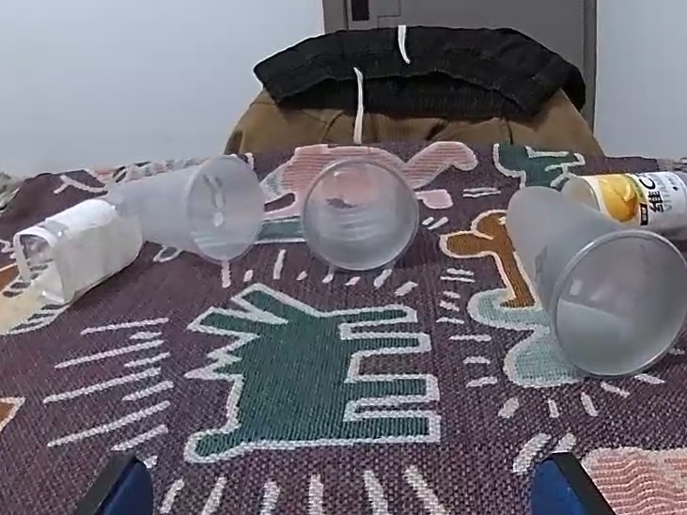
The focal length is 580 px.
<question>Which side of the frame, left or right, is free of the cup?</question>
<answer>right</answer>
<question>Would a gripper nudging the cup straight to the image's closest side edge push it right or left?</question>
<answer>left</answer>
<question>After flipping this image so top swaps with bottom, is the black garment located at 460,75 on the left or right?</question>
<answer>right</answer>
